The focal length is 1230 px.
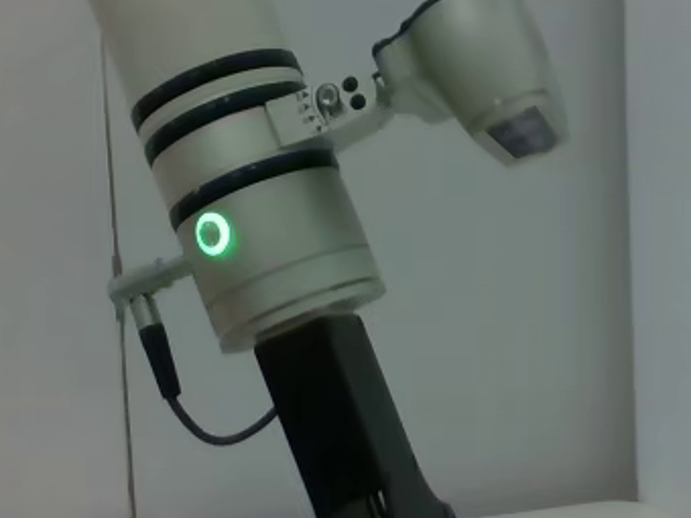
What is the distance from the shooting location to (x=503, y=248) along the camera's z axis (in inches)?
34.15

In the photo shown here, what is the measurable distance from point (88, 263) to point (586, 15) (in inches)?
14.92

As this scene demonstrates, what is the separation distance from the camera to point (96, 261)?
31.06 inches

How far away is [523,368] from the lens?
88.6cm

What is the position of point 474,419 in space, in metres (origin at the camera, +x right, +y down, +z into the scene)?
(0.093, 0.116, 0.881)

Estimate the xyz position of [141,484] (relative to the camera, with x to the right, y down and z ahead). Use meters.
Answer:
(-0.136, 0.151, 0.819)

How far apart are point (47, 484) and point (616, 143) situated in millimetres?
457

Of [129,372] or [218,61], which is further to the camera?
[129,372]

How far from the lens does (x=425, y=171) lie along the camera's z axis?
2.764 ft

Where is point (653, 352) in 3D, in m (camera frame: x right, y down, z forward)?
(0.217, 0.066, 0.866)

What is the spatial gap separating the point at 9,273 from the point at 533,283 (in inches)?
14.18

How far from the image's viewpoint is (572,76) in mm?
862

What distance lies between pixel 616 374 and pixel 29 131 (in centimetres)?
45.1

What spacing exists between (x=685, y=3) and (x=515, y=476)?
1.154 ft

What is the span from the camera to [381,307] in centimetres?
85.0

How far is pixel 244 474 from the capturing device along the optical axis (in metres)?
0.838

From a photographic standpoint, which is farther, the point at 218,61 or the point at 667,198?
the point at 667,198

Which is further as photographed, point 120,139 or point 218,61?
point 120,139

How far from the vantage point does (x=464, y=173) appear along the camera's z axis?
2.791ft

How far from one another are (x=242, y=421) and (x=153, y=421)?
6.0 centimetres

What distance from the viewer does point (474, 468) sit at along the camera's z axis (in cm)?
88.6
